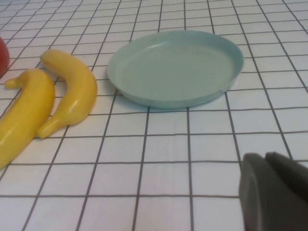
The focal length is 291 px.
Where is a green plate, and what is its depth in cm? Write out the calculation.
Location: (175, 67)
Endpoints: (106, 69), (241, 69)
Apparent size = 241 - 106 = 135 px
Real size ≈ 20.0 cm
Depth = focal length × real size / apparent size = 291 × 20.0 / 135 = 43.1 cm
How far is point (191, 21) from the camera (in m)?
0.62
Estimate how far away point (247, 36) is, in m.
0.54
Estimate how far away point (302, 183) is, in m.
0.09
